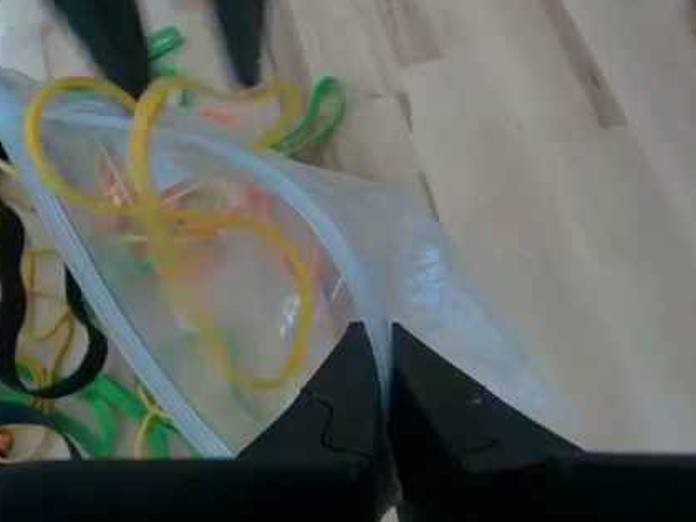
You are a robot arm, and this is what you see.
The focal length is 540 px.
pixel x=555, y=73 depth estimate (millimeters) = 255
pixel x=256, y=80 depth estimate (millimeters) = 131
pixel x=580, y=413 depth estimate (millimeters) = 205
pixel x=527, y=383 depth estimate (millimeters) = 211
